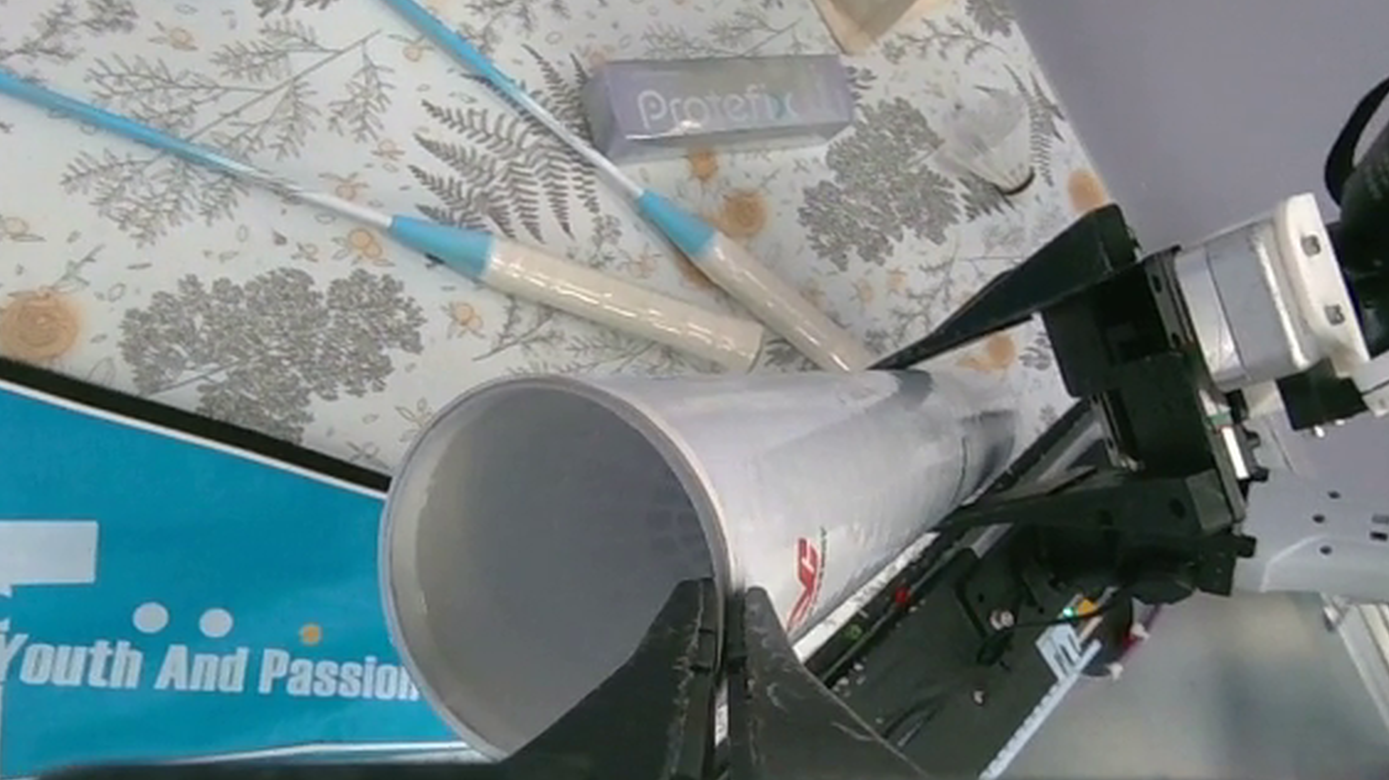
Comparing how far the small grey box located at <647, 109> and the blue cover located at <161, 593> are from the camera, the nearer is the blue cover.
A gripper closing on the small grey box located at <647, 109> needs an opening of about 4.8cm.
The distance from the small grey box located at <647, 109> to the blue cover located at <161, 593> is 33.7cm.
